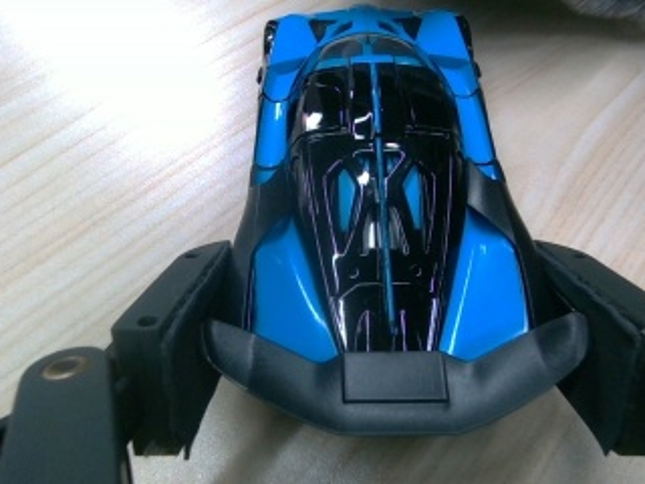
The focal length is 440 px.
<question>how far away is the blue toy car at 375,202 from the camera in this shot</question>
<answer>about 9.4 centimetres</answer>
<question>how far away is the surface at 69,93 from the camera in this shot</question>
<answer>about 16.9 centimetres</answer>
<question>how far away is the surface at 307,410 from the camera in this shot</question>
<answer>about 7.1 centimetres</answer>
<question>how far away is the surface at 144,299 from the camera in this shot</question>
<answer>about 7.2 centimetres</answer>
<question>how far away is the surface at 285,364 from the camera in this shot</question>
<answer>about 6.7 centimetres</answer>
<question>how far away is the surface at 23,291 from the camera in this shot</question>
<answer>about 12.3 centimetres</answer>
